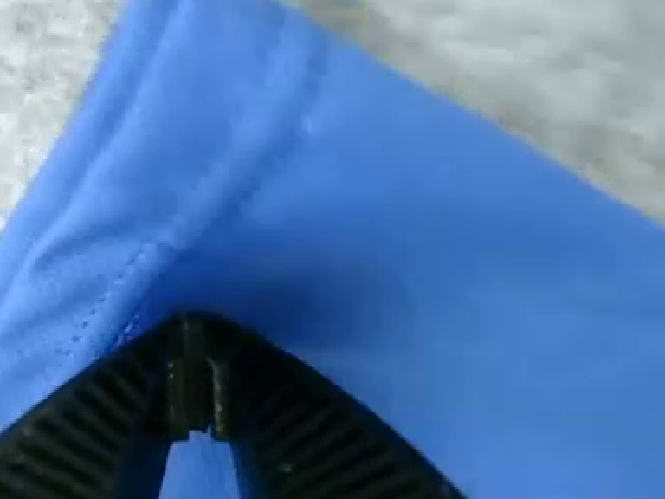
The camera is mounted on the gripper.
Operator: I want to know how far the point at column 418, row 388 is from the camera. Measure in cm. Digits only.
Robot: 13.4
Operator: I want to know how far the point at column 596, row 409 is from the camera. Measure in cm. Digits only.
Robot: 13.6
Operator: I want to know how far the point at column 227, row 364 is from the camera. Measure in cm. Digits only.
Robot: 11.5
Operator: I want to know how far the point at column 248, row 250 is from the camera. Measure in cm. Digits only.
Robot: 12.4
